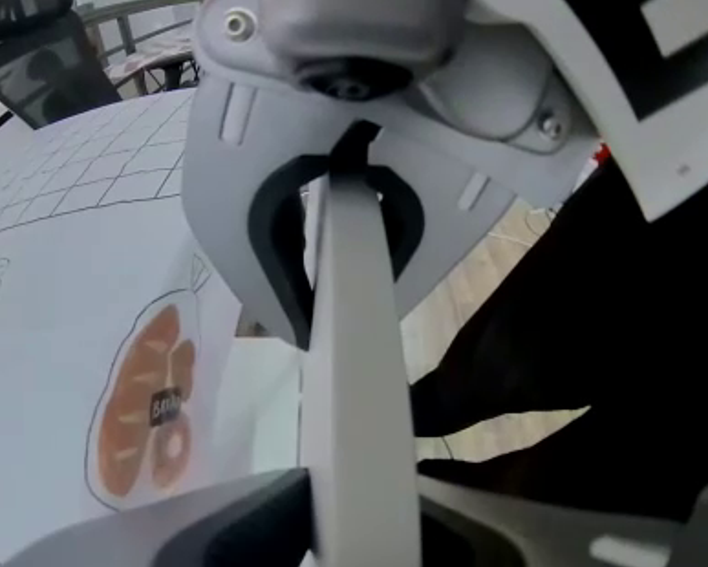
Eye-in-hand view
what is distance of the spot at (200, 90) to the camera
I need it in centimetres.
=> 5.4 cm
what is distance of the spot at (476, 258) to the camera
I need it in centimetres.
=> 135.9 cm
what is distance of the backrest at (357, 414) to the camera
I need it in centimetres.
=> 7.0 cm
what is distance of the spot at (246, 220) to the camera
I need it in centimetres.
=> 7.7 cm
what is distance of the spot at (77, 425) to the camera
I need it in centimetres.
=> 9.4 cm
